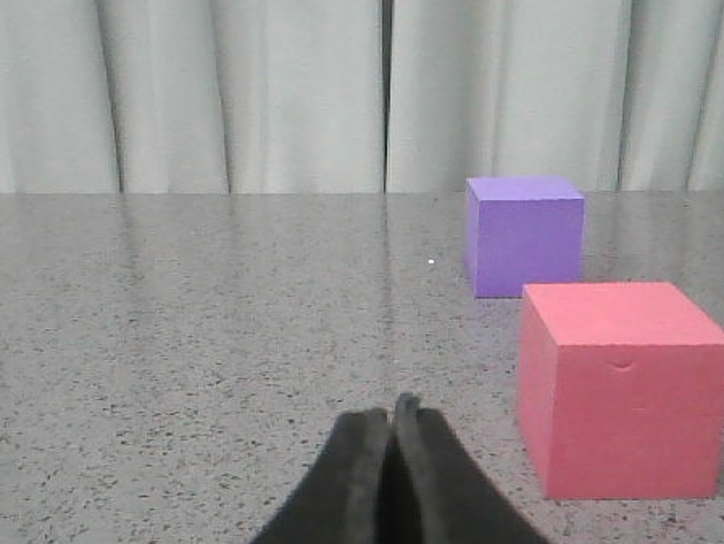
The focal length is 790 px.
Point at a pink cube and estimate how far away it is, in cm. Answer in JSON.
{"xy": [624, 372], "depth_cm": 26.5}
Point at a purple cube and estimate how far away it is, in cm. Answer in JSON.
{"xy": [524, 221], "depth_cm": 45.4}
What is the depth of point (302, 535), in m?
0.08
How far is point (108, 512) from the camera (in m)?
0.28
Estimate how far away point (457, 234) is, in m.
0.60
